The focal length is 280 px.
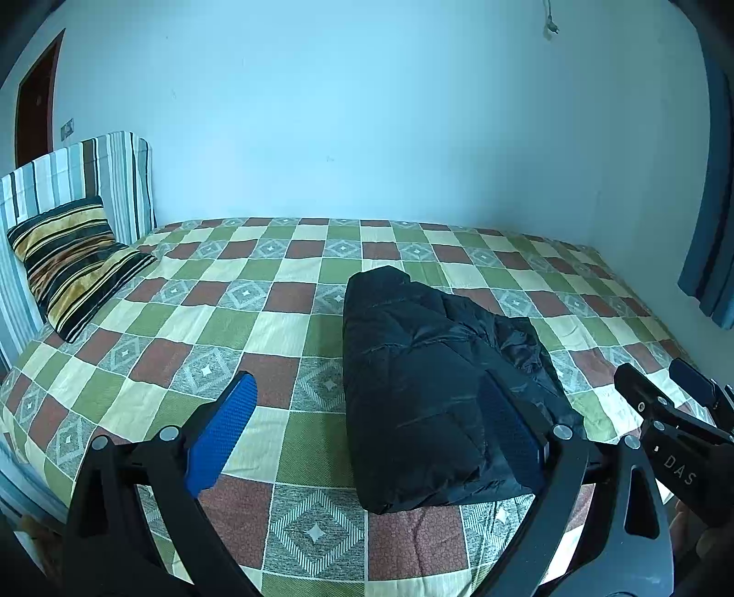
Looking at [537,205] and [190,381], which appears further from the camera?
[537,205]

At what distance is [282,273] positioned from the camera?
0.630 m

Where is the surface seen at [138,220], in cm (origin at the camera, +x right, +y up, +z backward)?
(-89.3, 30.1, -82.1)

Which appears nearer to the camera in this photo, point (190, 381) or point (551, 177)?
point (190, 381)

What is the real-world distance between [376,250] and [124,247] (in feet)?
2.533

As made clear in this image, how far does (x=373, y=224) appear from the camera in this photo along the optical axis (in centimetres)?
88.6

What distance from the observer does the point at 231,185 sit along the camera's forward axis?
0.880m

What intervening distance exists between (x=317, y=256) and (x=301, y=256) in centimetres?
4.2

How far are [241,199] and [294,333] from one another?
678mm

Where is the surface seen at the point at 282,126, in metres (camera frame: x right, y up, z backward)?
(-0.274, 0.562, -0.785)

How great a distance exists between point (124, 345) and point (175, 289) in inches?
7.90

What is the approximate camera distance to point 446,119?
76.7cm

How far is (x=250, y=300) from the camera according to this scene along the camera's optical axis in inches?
21.29

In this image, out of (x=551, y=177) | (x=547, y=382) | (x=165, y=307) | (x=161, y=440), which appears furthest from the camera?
(x=551, y=177)

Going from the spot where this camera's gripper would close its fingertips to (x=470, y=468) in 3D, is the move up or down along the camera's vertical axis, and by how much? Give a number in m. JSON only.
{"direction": "down", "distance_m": 0.107}

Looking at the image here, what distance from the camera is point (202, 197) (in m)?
0.896

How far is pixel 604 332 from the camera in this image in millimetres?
487

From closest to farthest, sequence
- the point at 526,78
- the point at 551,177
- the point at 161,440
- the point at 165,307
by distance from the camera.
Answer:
the point at 161,440
the point at 165,307
the point at 526,78
the point at 551,177

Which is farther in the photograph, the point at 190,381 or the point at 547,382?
the point at 190,381

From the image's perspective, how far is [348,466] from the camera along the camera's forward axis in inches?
10.87

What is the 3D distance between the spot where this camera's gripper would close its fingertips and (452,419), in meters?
0.150

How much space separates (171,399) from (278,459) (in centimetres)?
19.1

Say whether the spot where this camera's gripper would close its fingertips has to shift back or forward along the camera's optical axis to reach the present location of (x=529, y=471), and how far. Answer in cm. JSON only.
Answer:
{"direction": "back", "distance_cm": 6.7}

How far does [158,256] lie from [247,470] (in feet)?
2.374

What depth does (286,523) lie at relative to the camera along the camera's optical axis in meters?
0.208

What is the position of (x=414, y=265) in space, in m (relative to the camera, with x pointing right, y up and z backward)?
(0.118, 0.078, -0.684)

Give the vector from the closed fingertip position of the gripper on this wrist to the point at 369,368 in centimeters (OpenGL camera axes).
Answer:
(0.4, -4.3, -17.9)
